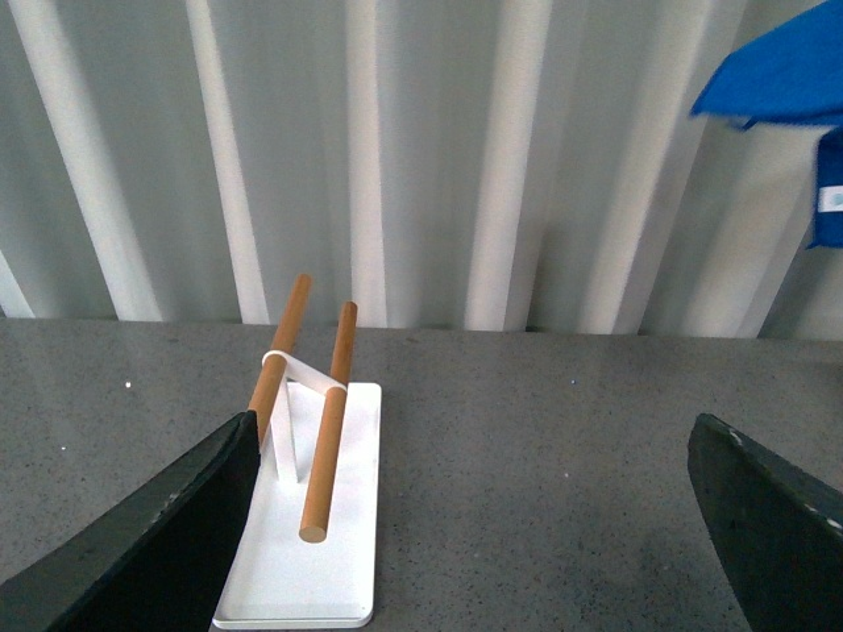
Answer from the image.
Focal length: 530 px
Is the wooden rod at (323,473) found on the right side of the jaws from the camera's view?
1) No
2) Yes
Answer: 1
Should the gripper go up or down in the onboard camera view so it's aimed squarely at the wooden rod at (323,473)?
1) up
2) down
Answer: 2
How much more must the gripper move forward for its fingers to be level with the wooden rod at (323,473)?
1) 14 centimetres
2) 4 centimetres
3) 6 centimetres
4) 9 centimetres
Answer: 1
